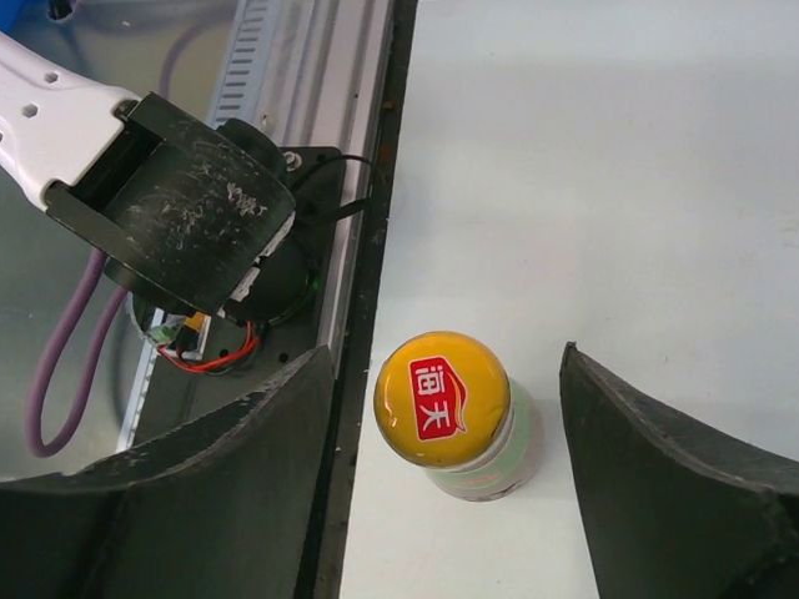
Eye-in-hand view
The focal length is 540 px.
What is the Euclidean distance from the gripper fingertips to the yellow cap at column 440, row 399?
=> 0.024 metres.
